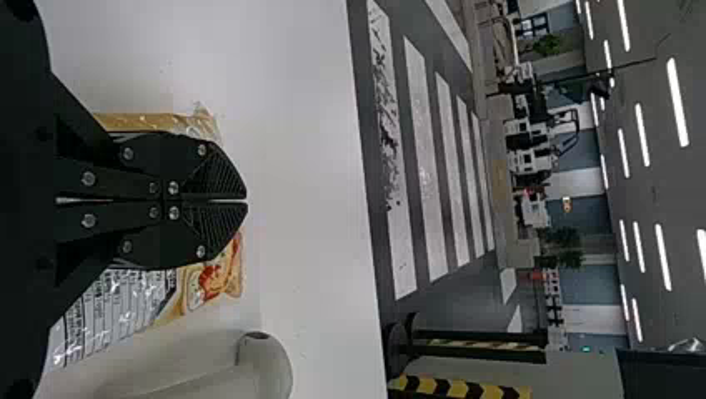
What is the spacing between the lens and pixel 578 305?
12325 mm

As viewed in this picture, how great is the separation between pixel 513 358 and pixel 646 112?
673.7cm

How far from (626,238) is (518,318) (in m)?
4.946

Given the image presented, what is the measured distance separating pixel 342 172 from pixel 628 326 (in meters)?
14.519

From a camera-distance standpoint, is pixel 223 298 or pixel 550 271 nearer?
pixel 223 298

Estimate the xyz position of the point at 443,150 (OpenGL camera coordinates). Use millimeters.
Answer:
(943, 528, -4014)

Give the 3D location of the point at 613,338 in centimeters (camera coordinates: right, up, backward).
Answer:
(833.4, -460.5, -1172.1)

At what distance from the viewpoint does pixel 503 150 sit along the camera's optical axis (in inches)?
290.44

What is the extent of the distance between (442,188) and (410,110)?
954mm

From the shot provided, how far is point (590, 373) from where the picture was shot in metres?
2.170

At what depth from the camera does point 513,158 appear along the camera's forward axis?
8467 mm

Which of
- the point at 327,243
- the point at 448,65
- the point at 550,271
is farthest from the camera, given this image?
the point at 550,271

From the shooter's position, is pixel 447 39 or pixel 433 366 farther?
pixel 447 39

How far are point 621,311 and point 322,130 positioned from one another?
14620 mm

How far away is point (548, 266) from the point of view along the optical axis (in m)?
12.925

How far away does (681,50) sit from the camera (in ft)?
15.226

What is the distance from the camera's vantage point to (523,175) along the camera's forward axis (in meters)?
9.265

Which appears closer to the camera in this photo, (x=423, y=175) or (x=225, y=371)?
(x=225, y=371)

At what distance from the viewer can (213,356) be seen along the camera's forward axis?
34.8cm

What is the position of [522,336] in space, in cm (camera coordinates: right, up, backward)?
(106.3, -90.6, -234.2)

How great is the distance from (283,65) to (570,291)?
14563mm

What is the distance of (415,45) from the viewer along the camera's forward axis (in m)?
3.591

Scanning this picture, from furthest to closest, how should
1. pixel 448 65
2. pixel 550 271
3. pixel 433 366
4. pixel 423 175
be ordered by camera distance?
1. pixel 550 271
2. pixel 448 65
3. pixel 423 175
4. pixel 433 366
